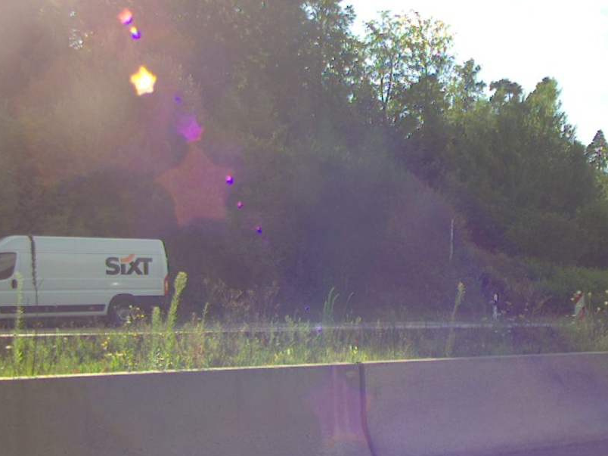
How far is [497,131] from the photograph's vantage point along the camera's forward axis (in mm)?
65668

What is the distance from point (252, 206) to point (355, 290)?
5820 mm

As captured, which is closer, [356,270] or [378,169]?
[356,270]

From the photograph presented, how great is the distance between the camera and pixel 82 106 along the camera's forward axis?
91.1 ft

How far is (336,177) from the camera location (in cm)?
3383

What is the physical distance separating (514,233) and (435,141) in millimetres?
20223

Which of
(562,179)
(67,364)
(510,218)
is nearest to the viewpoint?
(67,364)

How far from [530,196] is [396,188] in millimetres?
31121

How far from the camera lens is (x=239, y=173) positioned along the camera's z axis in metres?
31.7

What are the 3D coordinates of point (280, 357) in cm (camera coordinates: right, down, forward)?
(-19, 102, 606)

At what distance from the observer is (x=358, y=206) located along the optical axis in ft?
113

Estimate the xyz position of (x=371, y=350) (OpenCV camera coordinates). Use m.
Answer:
(0.65, 1.14, 7.12)

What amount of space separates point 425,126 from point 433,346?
60.3 meters

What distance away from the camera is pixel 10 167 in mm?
26193

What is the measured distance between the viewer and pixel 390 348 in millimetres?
6904

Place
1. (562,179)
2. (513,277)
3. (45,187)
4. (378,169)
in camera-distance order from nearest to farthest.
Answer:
(45,187) → (378,169) → (513,277) → (562,179)

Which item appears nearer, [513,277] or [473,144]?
[513,277]

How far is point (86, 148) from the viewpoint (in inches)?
1036

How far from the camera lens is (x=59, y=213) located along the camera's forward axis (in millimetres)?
25967

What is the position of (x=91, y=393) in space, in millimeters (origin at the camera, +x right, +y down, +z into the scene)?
(-1425, 1072, 4923)

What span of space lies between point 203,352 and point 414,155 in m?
57.8

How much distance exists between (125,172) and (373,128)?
1350 inches

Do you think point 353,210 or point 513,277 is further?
point 513,277
